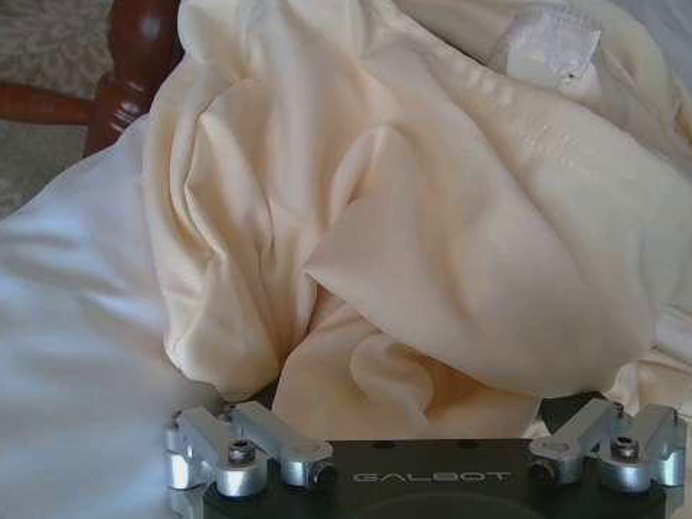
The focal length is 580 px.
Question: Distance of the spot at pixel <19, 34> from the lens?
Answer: 1081 millimetres

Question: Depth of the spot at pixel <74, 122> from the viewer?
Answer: 855 millimetres

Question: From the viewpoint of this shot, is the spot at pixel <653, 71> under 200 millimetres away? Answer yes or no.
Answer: no

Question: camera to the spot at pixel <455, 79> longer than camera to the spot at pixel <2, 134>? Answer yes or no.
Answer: no

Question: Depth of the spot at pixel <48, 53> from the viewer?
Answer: 1087 millimetres

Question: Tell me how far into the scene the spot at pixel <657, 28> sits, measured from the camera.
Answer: 590 millimetres

